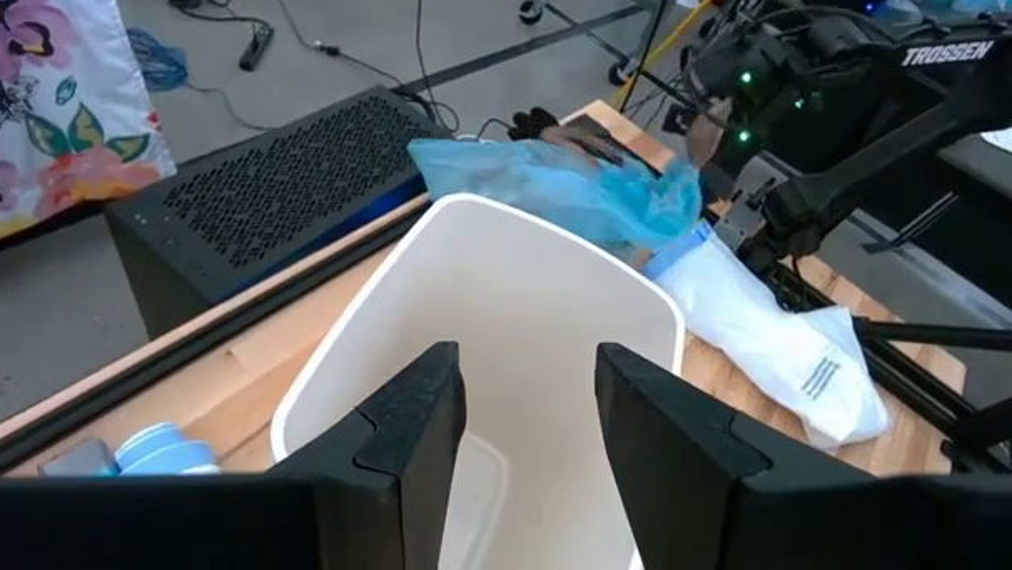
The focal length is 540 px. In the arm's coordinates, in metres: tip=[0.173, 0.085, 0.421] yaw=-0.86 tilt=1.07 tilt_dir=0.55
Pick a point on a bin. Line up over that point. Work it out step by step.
Bin: pixel (495, 353)
Where the gripper would land: below the image
Gap right in the image ~ 0.081 m
Gap up in the image ~ 0.180 m
Image right, in the arm's axes = (cos(yaw), sin(yaw)) = (cos(-0.86), sin(-0.86)) = (0.652, -0.758)
Image up, in the arm's axes = (-sin(yaw), cos(yaw)) = (0.758, 0.652)
Move = gap right * image right + gap up * image up = 0.081 * (0.652, -0.758) + 0.180 * (0.758, 0.652) = (0.189, 0.056) m
New position = tip + move = (0.173, 0.085) + (0.189, 0.056) = (0.362, 0.141) m
Distance to move = sqrt(0.189**2 + 0.056**2) = 0.197 m
Lined up before moving (within 0.02 m)? 0.197 >= 0.02, so no
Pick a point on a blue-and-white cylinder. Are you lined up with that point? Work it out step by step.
Blue-and-white cylinder: pixel (162, 455)
Where the gripper would land: below the image
Gap right in the image ~ -0.164 m
Gap up in the image ~ 0.111 m
Image right, in the arm's axes = (cos(yaw), sin(yaw)) = (cos(-0.86), sin(-0.86)) = (0.652, -0.758)
Image up, in the arm's axes = (-sin(yaw), cos(yaw)) = (0.758, 0.652)
Move = gap right * image right + gap up * image up = -0.164 * (0.652, -0.758) + 0.111 * (0.758, 0.652) = (-0.023, 0.197) m
New position = tip + move = (0.173, 0.085) + (-0.023, 0.197) = (0.150, 0.282) m
Distance to move = sqrt((-0.023)**2 + 0.197**2) = 0.198 m
Lined up (within 0.02 m)? 0.198 >= 0.02, so no
